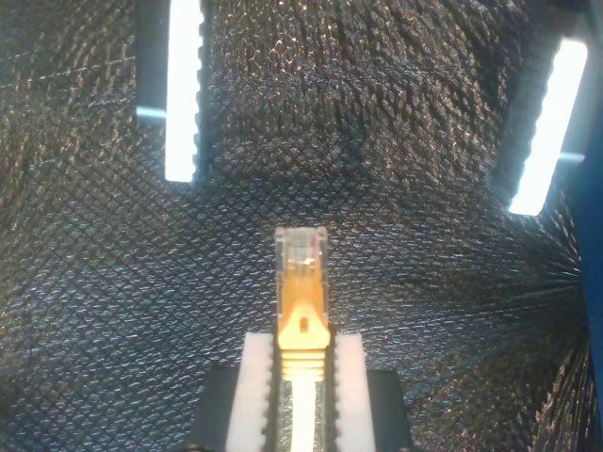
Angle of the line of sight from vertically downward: 6 degrees
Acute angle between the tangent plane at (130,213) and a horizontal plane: 0 degrees
